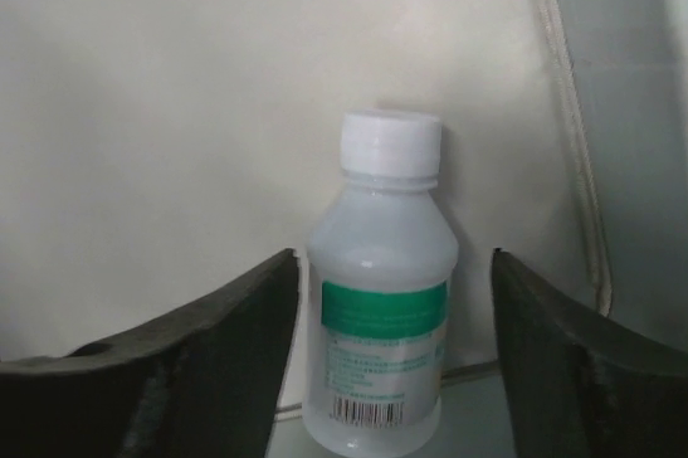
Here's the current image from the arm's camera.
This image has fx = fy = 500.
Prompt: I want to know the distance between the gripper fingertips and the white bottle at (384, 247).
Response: 0.019 m.

